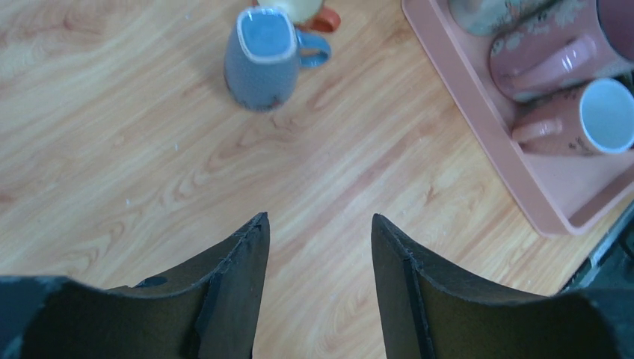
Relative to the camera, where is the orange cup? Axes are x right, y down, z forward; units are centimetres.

-1.0, -14.6, 28.1

